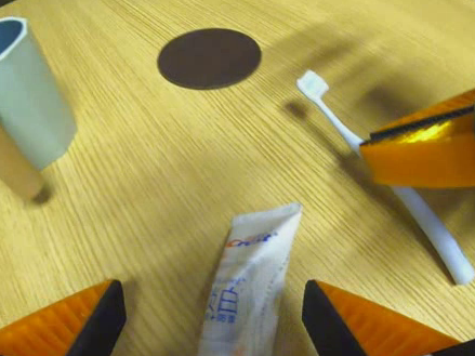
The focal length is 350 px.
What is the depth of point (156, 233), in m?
0.18
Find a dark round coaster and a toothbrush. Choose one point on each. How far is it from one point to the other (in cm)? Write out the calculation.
Dark round coaster: pixel (210, 56), depth ≈ 27.4 cm
Toothbrush: pixel (312, 83), depth ≈ 19.8 cm
Gap in the image plane ≈ 7.1 cm
Depth gap = 27.4 − 19.8 = 7.6 cm
Straight-line distance = √(gap in the image plane² + depth gap²) = √(7.1² + 7.6²) = 10.4 cm
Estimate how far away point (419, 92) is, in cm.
23.1
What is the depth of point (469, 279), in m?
0.13
